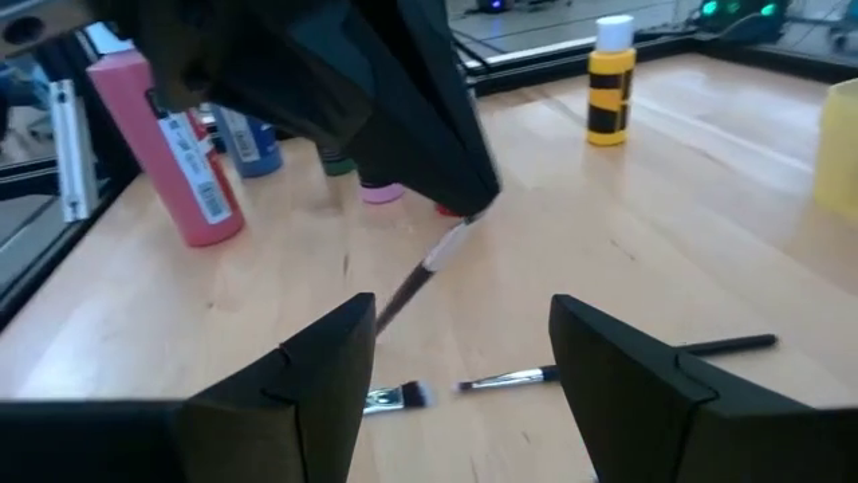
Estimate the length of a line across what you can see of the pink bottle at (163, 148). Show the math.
Physical size ≈ 4.9 cm
Edges: (139, 163), (201, 126)
Size in the image = √((201 - 139)² + (163 - 126)²) = 72 px
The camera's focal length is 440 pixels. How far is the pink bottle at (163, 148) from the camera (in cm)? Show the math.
Depth = focal length × physical size / size in the image = 440 × 4.9 / 72 = 29.9 cm
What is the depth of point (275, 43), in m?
0.10
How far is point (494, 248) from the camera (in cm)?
27.9
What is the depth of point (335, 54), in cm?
8.4
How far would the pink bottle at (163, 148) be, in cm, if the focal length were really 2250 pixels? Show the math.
Depth = focal length × physical size / size in the image = 2250 × 4.9 / 72 = 153.1 cm
